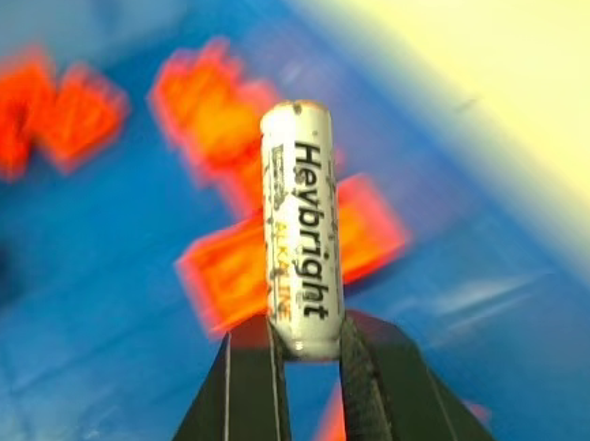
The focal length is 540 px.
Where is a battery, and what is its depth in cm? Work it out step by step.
Pixel: (303, 229)
Edge pixels: (295, 101), (308, 359)
Size in pixels = sqrt((308 - 295)^2 + (359 - 101)^2) = 258 px
Physical size: about 5.0 cm
Depth = focal length * physical size / size in pixels = 540 * 5.0 / 258 = 10.5 cm
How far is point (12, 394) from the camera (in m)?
0.182
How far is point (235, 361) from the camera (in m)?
0.078
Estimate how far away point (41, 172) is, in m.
0.232
